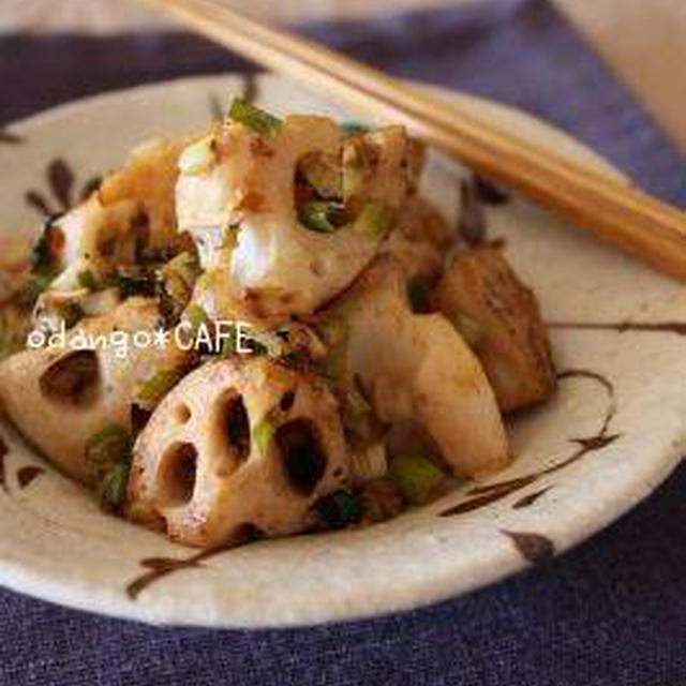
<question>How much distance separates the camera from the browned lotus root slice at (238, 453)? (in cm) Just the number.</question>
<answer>33.1</answer>
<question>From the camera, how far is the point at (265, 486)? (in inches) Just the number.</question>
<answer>12.9</answer>
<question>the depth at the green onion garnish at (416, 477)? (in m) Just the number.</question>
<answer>0.355</answer>
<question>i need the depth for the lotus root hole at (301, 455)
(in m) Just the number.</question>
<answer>0.339</answer>
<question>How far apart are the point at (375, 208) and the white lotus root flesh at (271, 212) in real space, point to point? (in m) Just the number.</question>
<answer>0.024</answer>
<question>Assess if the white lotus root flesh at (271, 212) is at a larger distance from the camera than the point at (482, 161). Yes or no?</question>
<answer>No.</answer>
